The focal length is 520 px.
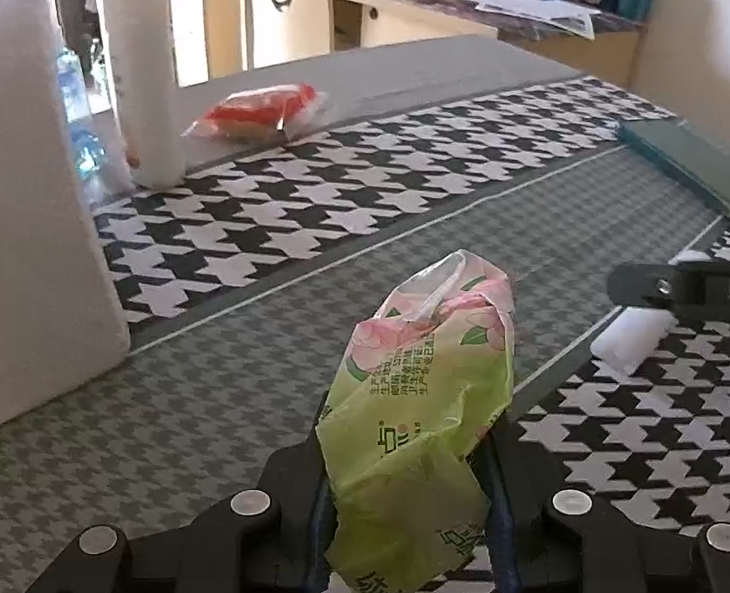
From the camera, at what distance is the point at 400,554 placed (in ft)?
0.295

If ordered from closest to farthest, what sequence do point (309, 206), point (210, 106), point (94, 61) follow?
1. point (309, 206)
2. point (210, 106)
3. point (94, 61)

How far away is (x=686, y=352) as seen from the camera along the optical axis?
20.3 centimetres

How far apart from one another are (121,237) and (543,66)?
46.8 cm

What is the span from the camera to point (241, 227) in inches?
10.03

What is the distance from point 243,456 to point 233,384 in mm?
31

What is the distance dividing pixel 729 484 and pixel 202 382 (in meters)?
0.205

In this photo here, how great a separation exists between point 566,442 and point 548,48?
68.6 centimetres

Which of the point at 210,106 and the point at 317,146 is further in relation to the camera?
the point at 210,106

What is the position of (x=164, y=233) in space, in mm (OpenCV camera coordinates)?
(-104, -31, 249)

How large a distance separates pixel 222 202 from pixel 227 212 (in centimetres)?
1.1

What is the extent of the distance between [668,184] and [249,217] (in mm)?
284

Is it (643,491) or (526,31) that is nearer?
(643,491)

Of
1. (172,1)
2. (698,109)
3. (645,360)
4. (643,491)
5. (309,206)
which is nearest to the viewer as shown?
(643,491)

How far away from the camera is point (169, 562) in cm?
7.0

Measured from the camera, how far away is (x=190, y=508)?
0.147 metres

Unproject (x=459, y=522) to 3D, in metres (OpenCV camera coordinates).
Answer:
(0.017, 0.043, 0.090)

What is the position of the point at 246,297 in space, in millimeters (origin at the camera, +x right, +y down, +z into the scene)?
(-51, 1, 218)

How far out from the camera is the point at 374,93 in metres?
0.400

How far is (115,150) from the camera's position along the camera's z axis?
317 mm

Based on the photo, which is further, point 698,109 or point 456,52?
point 698,109

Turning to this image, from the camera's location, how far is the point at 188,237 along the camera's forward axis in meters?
0.248

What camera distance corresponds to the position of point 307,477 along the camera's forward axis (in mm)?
91
